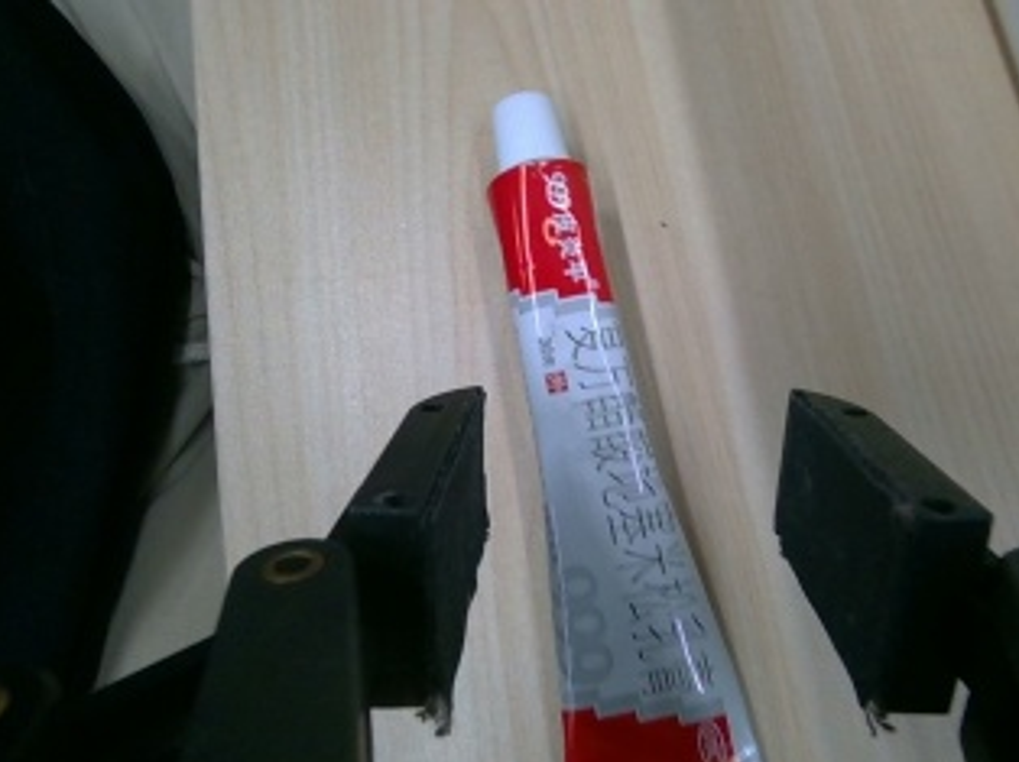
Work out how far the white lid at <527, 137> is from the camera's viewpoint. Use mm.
Roughly 138 mm from the viewpoint.

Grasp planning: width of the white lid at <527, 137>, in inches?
The white lid at <527, 137>: about 0.5 in.

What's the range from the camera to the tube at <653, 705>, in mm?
It's about 120 mm away.

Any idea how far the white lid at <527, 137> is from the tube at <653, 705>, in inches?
Estimated: 4.2 in.

